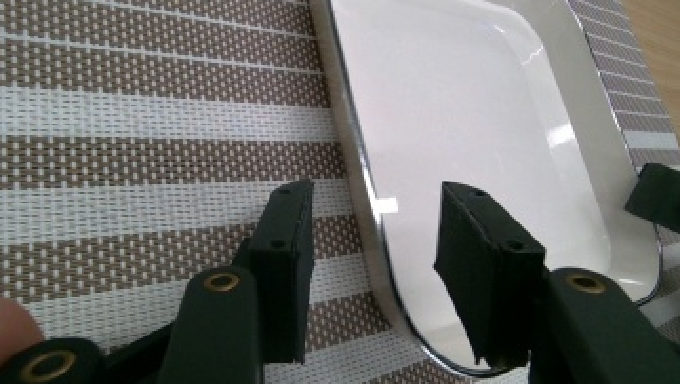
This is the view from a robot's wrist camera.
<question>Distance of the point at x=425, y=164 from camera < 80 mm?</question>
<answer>No</answer>
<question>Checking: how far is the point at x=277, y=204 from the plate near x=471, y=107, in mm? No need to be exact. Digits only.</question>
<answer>113</answer>
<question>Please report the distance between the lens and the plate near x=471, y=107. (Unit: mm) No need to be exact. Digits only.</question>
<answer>167</answer>
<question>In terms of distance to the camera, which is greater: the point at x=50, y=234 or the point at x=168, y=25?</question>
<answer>point at x=168, y=25</answer>
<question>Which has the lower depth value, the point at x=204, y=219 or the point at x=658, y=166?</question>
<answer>point at x=204, y=219</answer>
